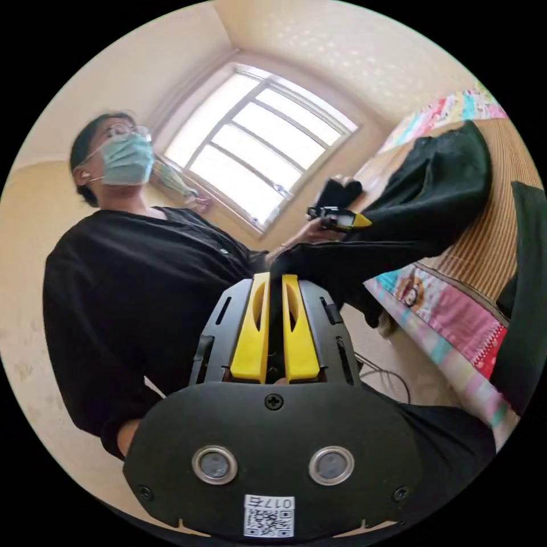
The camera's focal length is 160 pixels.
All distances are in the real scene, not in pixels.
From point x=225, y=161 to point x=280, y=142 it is 76 centimetres.
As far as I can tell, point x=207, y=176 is 183 centimetres from the camera.
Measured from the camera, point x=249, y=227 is 185 centimetres away.
